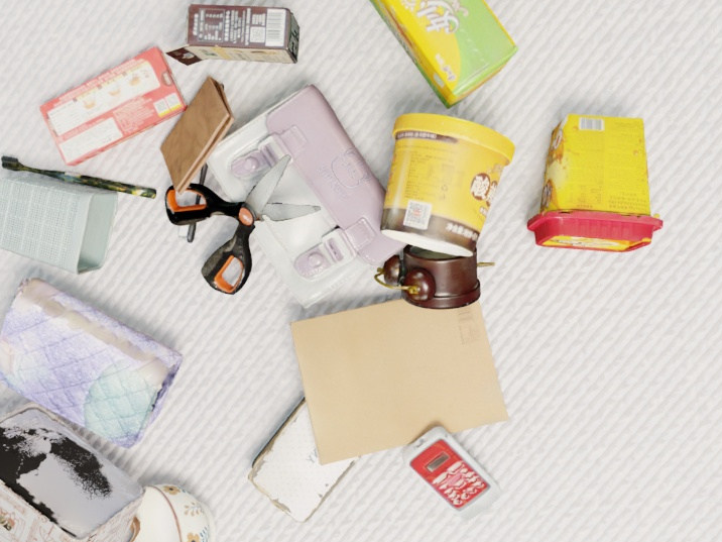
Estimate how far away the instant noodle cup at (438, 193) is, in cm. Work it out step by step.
Edges: (459, 118), (426, 250)
Actual span ≈ 13.3 cm
Span in the image = √((459 - 426)² + (250 - 118)²) = 136 px
Focal length ≈ 930 px
Distance = focal length · actual span / span in the image = 930 · 13.3 / 136 = 90.9 cm
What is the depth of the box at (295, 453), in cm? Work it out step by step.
Edges: (307, 404), (248, 477)
Actual span ≈ 10.3 cm
Span in the image = √((307 - 248)² + (477 - 404)²) = 94 px
Distance = focal length · actual span / span in the image = 930 · 10.3 / 94 = 101.9 cm
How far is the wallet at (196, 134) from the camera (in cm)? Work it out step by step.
Edges: (225, 93), (169, 175)
Actual span ≈ 10.4 cm
Span in the image = √((225 - 169)² + (175 - 93)²) = 99 px
Distance = focal length · actual span / span in the image = 930 · 10.4 / 99 = 97.7 cm
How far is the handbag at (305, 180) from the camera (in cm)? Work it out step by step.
Edges: (254, 117), (356, 273)
Actual span ≈ 19.7 cm
Span in the image = √((356 - 254)² + (273 - 117)²) = 186 px
Distance = focal length · actual span / span in the image = 930 · 19.7 / 186 = 98.5 cm
